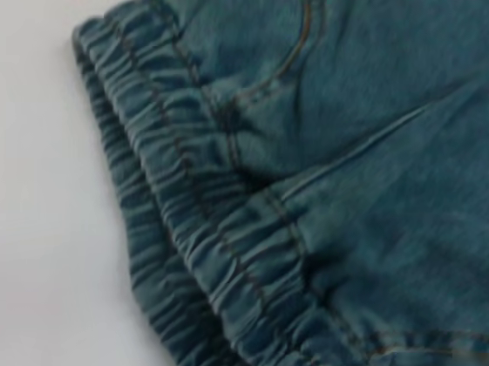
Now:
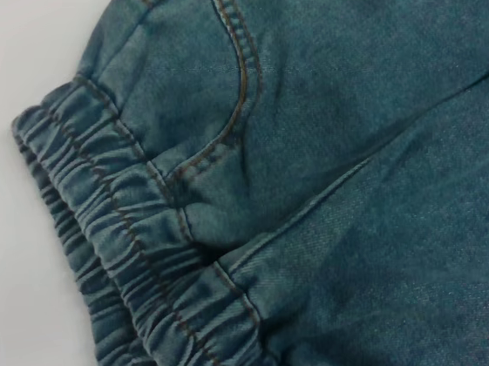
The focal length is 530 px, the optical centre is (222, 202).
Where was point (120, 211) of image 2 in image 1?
[171, 128]
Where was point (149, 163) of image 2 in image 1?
[204, 87]
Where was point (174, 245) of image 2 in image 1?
[221, 168]
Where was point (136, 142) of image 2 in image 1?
[193, 65]
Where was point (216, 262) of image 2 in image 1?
[266, 189]
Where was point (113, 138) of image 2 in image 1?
[171, 58]
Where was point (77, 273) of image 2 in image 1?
[118, 187]
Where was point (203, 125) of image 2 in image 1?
[261, 59]
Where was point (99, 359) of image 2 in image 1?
[133, 273]
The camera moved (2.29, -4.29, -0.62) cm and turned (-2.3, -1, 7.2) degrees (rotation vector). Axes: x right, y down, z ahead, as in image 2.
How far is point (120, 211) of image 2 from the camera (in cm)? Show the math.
Same point in image 1: (171, 128)
Lens distortion: small
With the camera's turn undone = (171, 128) rotated by (2.3, 1, -7.2) degrees = (170, 113)
Parallax in y = 113 - 211 = -98 px
Pixels from centre = 113 - 202 = -89 px
Depth = (focal length · move down - pixels from centre · move ahead) / parallax = (530 · (-4.29) - (-89) · (-0.62)) / (-98) = (-2273.7 - 55.18) / (-98) = -2328.88 / (-98) = 23.8 cm
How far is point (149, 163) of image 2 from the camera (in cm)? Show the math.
Same point in image 1: (204, 87)
Lens distortion: small
With the camera's turn undone = (204, 87) rotated by (2.3, 1, -7.2) degrees = (197, 67)
Parallax in y = 67 - 163 = -96 px
Pixels from centre = 67 - 202 = -135 px
Depth = (focal length · move down - pixels from centre · move ahead) / parallax = (530 · (-4.29) - (-135) · (-0.62)) / (-96) = (-2273.7 - 83.7) / (-96) = -2357.4 / (-96) = 24.6 cm
